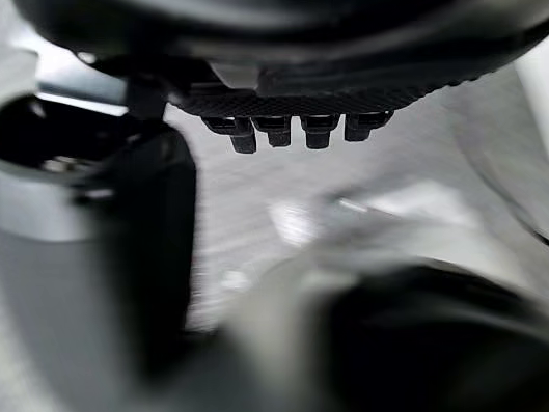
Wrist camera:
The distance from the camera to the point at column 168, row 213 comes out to 2.7 inches.
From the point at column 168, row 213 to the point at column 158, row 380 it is 1.7 inches.
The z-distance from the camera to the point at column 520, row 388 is 2.5 inches.
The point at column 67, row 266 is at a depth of 2.4 inches.
